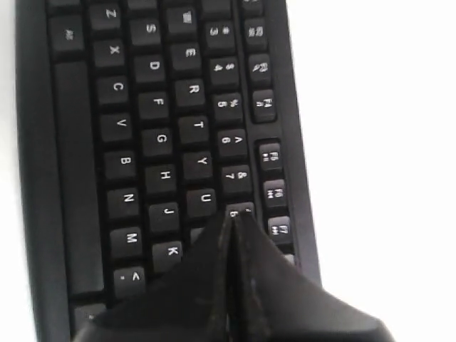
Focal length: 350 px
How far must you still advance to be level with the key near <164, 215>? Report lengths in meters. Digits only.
0.049
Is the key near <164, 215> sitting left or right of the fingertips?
left
